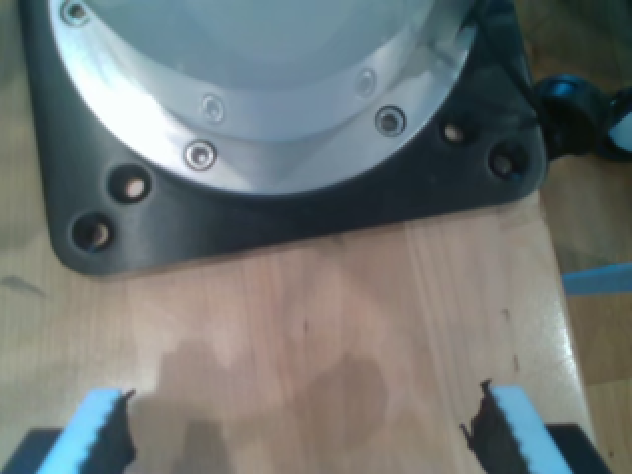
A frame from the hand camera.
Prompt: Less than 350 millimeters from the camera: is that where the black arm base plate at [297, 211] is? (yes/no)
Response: Yes

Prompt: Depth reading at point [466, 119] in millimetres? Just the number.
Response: 165

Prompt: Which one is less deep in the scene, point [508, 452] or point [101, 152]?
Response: point [508, 452]

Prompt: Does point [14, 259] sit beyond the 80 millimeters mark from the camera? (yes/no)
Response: Yes

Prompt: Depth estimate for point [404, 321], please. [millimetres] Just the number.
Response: 179

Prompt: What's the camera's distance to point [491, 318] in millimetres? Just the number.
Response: 179

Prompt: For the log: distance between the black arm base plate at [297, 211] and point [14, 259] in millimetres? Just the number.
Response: 86

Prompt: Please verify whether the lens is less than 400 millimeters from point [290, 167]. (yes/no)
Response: Yes

